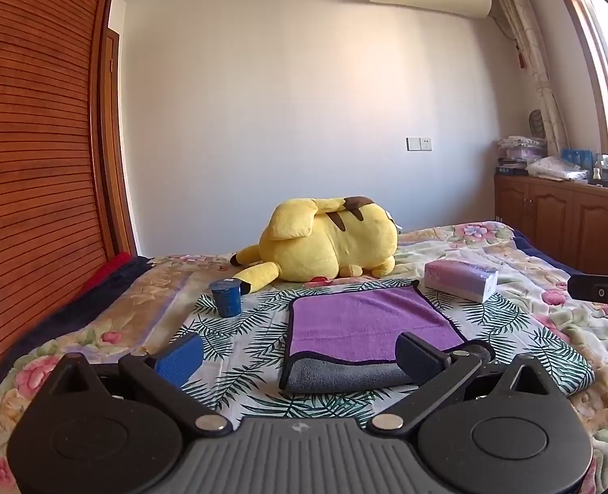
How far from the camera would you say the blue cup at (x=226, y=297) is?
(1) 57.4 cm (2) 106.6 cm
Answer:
(1)
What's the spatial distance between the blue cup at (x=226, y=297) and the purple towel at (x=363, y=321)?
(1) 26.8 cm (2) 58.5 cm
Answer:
(1)
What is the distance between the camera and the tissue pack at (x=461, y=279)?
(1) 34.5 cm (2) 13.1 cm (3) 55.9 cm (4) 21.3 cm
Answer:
(3)
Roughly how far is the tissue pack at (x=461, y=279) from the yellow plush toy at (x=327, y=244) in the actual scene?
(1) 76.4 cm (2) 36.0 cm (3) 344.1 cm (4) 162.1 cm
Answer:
(2)
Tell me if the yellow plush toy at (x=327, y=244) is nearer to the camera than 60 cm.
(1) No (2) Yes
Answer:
(1)
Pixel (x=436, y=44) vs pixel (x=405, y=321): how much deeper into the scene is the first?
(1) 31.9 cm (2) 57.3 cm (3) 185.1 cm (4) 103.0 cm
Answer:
(4)
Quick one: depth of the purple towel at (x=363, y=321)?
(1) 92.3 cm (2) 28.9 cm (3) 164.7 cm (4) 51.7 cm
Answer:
(4)
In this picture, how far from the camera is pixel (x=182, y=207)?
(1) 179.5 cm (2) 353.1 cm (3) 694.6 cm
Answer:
(1)
